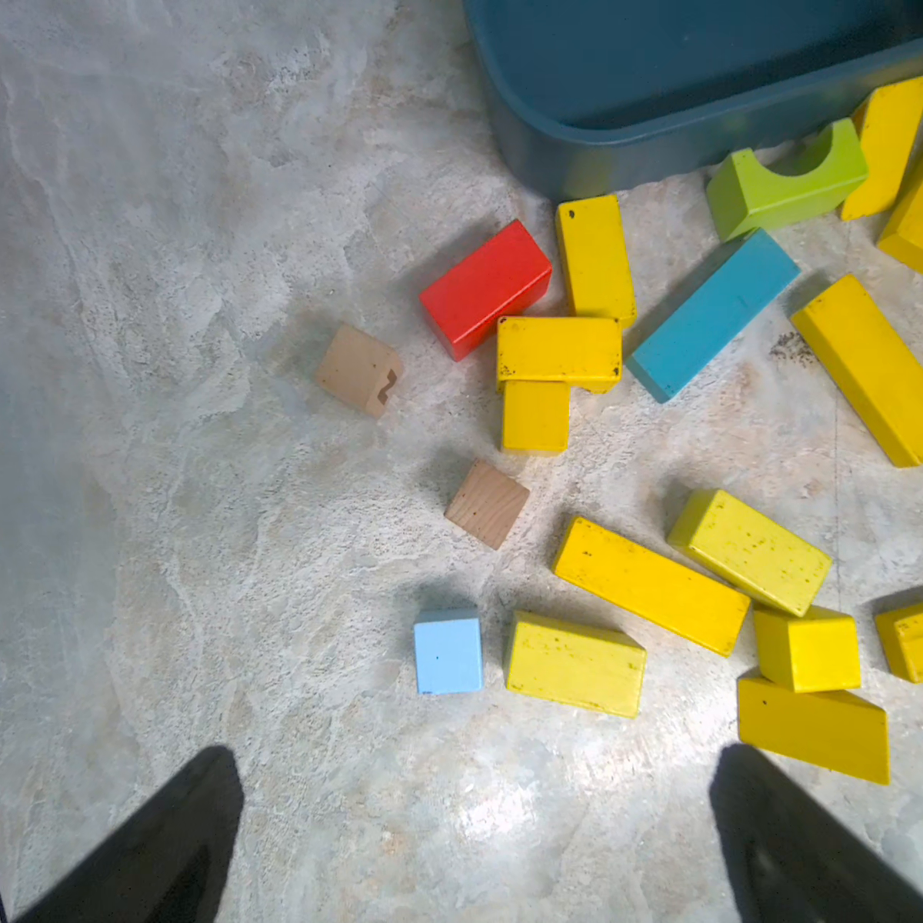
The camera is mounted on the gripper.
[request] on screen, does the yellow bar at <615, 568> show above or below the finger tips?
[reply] above
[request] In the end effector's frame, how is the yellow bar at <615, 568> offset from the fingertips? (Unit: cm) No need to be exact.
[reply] right by 7cm / down by 6cm / forward by 14cm
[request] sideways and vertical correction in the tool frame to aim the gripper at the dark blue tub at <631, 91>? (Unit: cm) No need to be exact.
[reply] right by 8cm / up by 13cm
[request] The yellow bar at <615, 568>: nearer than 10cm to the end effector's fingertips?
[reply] no
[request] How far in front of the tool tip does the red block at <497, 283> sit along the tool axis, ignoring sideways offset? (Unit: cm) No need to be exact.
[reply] 19cm
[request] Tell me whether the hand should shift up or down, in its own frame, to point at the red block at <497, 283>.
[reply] up
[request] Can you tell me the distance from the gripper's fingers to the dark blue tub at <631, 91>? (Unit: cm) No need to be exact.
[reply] 30cm
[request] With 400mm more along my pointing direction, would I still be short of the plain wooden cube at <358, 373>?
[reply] no
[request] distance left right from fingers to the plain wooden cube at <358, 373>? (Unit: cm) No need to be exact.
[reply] left by 5cm
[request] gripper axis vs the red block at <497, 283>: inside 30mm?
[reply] no
